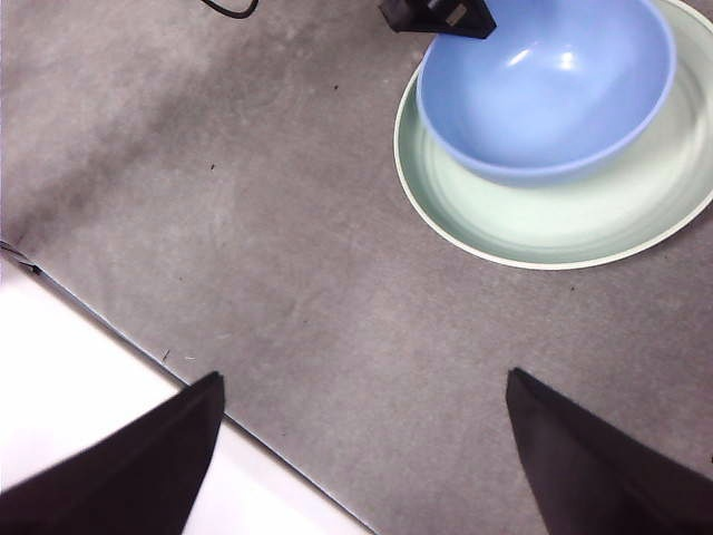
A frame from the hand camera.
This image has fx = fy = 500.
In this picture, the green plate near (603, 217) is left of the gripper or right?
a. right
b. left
a.

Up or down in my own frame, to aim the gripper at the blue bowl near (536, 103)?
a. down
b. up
b.

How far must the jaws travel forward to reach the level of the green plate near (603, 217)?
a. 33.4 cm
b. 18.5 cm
b.

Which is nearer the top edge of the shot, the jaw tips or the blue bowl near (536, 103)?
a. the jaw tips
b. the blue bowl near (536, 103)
b.

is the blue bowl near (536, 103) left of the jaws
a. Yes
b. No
b.

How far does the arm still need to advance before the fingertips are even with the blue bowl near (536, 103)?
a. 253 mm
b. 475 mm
a.

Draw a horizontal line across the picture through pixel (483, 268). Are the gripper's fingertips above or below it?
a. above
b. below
b.

